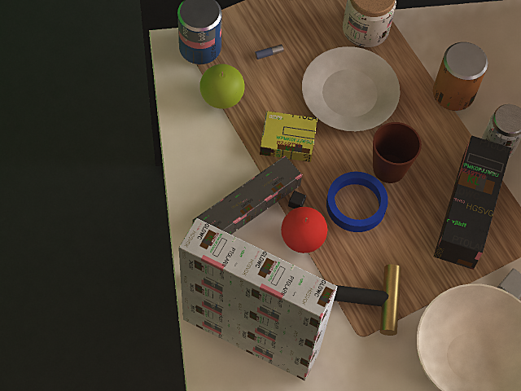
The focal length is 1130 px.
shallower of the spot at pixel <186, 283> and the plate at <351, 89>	The spot at pixel <186, 283>.
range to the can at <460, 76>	1.86 metres.
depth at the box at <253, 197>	1.83 metres.
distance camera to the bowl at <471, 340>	1.78 metres.
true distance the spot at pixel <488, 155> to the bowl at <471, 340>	0.30 metres.
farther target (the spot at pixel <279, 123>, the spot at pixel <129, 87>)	The spot at pixel <129, 87>.
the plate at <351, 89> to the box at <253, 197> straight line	0.29 metres.
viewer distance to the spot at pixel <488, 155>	1.84 metres.
